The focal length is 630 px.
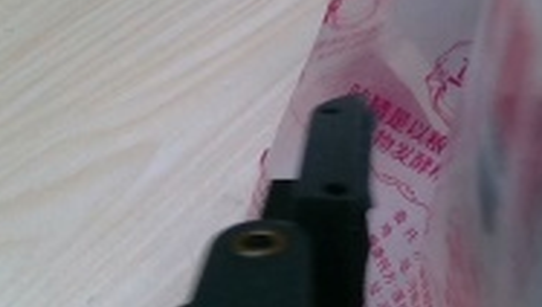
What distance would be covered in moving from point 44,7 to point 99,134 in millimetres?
83

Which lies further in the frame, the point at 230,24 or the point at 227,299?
the point at 230,24

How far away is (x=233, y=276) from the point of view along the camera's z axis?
0.242 ft

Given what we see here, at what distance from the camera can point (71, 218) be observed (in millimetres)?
250

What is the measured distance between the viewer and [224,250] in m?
0.08

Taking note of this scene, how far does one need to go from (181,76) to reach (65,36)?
6.0cm

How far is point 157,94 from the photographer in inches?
11.09

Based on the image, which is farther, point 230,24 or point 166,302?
point 230,24

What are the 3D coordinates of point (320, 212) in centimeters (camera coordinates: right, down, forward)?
(0.7, 0.8, 8.5)

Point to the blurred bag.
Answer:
(447, 94)

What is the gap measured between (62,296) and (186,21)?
137 mm

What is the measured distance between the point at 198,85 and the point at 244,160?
45 millimetres

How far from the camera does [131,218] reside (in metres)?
0.25

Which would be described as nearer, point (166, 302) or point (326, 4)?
point (166, 302)

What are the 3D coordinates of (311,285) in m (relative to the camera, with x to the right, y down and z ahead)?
(0.005, 0.016, 0.077)

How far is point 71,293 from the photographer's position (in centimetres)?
23.3

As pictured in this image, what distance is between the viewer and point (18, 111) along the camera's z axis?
0.922ft

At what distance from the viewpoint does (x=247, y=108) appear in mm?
275
